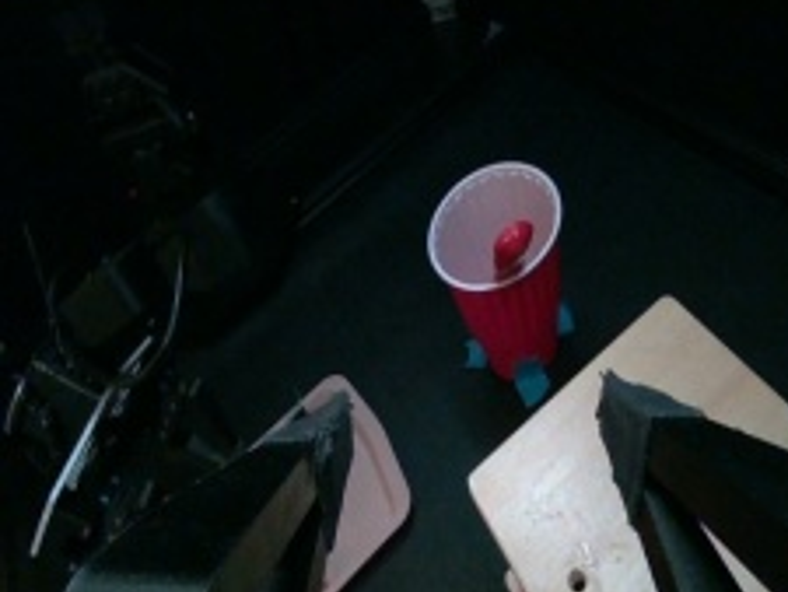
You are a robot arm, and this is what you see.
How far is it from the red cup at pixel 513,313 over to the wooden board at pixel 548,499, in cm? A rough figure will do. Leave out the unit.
13

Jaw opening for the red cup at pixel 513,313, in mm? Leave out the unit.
89

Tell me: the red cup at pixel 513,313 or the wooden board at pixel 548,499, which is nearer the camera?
wooden board

